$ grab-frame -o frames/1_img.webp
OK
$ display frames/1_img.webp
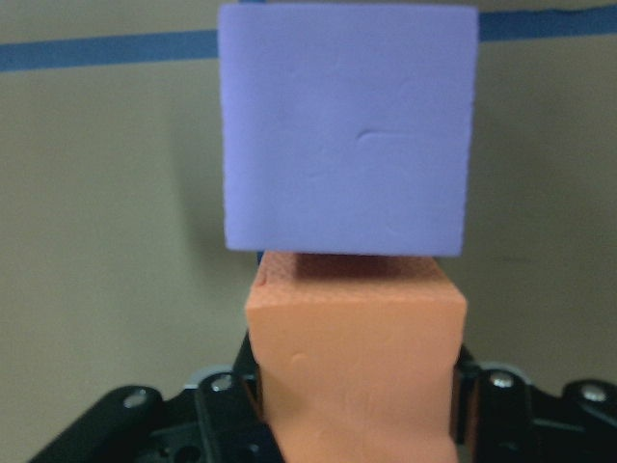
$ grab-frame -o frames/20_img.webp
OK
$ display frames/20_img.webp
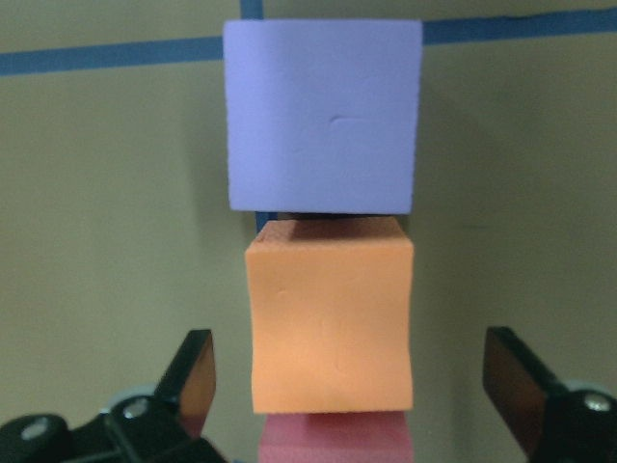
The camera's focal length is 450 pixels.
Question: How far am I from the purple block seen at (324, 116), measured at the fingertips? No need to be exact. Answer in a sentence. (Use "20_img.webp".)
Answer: I'd put it at 8 cm.

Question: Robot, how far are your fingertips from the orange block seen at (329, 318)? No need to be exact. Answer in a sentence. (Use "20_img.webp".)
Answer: Distance is 1 cm.

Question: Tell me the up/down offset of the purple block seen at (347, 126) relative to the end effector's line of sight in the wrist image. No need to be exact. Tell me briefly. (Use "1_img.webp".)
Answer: 7 cm up in the wrist view.

